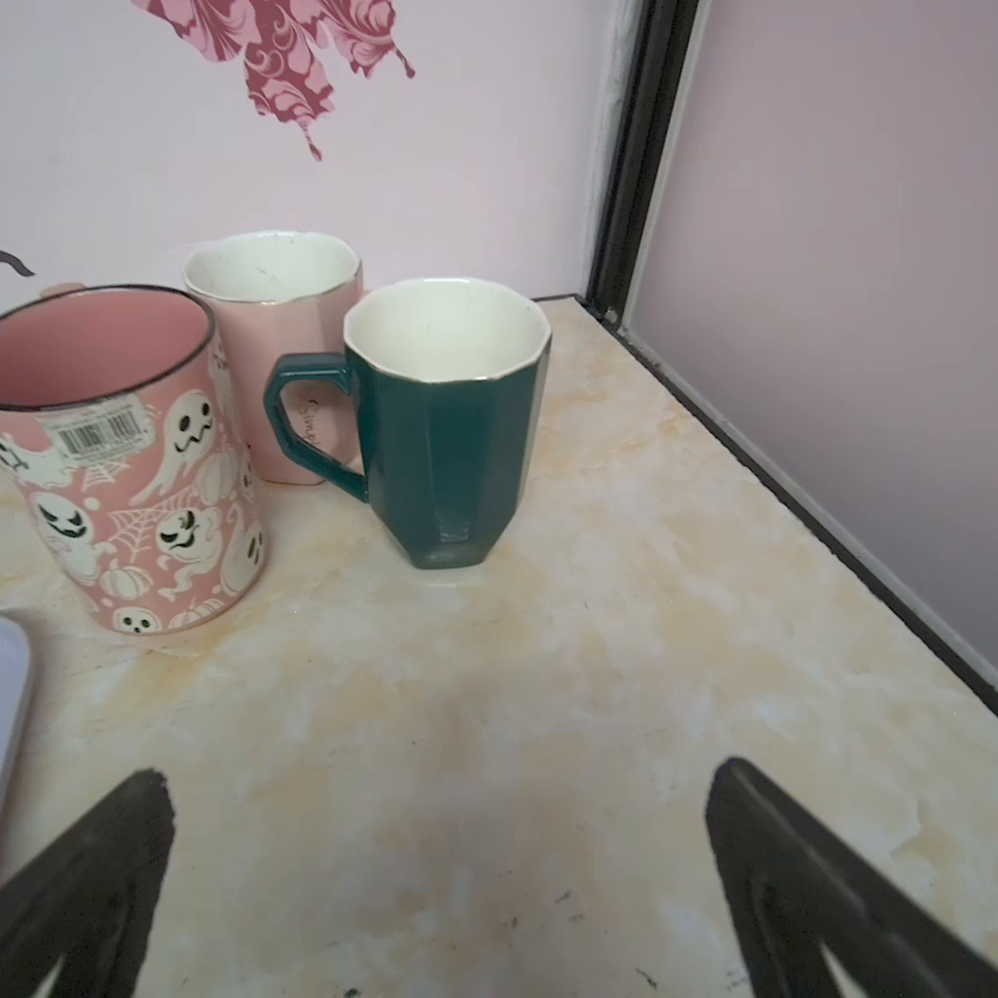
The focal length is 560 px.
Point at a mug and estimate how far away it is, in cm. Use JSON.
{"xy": [474, 386], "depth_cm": 21.0}
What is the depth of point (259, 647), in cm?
25.1
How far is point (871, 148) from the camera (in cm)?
31.9
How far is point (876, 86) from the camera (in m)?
0.311
